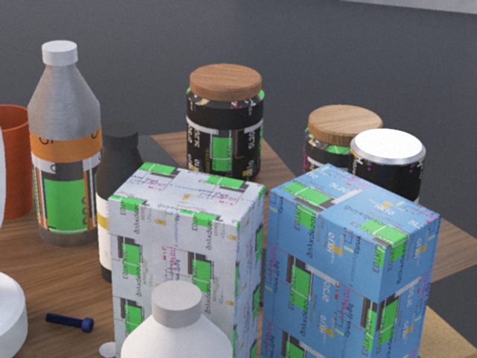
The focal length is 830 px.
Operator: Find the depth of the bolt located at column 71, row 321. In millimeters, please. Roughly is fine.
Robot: That's 684 mm.
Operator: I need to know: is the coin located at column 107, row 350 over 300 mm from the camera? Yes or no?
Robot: yes
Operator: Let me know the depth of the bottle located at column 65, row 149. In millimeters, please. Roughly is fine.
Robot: Around 749 mm.
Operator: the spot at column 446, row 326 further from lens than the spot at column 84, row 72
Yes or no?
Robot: no
